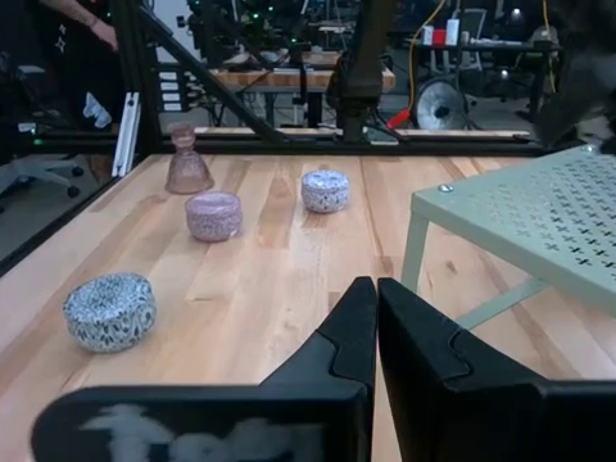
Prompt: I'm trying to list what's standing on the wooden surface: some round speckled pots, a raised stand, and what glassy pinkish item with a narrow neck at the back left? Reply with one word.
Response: Vase

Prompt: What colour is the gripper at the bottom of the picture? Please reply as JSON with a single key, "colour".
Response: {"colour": "black"}

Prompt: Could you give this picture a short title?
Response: Robot workbench with speckled pots

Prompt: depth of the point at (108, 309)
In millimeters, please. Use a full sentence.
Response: From the look of it, the point at (108, 309) is 316 mm from the camera.

